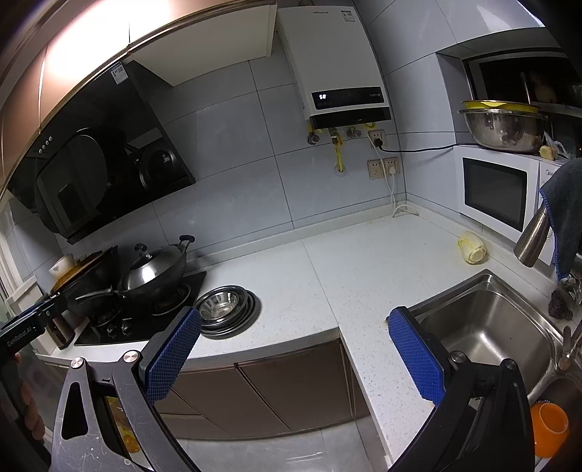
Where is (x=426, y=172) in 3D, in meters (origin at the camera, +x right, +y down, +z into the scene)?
(0.510, -0.283, 0.706)

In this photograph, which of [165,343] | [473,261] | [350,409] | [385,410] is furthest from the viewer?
[350,409]

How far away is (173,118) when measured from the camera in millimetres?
641

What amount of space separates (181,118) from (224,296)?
654 mm

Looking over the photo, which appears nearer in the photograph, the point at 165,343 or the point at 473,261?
the point at 165,343

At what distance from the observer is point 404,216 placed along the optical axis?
0.859 metres

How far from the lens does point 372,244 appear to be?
0.725 m

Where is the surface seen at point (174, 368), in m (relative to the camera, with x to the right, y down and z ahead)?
(-0.049, 0.050, 0.072)

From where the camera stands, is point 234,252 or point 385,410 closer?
point 385,410

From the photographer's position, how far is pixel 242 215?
0.826 meters

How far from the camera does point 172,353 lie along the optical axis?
2.91 inches

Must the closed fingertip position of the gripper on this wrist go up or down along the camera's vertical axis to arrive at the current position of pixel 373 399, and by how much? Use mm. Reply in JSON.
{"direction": "down", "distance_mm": 213}

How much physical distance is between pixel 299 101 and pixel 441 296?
0.748 metres

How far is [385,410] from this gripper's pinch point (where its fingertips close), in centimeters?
29.5

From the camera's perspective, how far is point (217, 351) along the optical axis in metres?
0.453

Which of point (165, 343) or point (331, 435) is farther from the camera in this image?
point (331, 435)

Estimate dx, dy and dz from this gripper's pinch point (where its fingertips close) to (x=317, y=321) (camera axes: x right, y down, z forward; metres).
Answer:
(0.053, 0.131, 0.346)

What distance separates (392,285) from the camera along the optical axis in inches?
20.15

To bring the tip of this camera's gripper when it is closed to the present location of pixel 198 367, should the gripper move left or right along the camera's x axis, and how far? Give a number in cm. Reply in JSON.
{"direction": "left", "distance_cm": 23.7}

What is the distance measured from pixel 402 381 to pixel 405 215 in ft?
2.412

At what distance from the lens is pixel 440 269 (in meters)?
0.498

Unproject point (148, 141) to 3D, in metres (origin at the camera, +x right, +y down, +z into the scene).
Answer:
(-0.526, -0.383, 0.620)

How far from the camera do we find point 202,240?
2.763ft

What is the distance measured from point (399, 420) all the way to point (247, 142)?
34.22 inches

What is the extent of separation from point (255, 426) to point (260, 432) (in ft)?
0.289

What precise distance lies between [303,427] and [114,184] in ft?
4.050

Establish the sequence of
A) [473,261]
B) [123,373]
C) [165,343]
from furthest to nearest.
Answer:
1. [473,261]
2. [165,343]
3. [123,373]
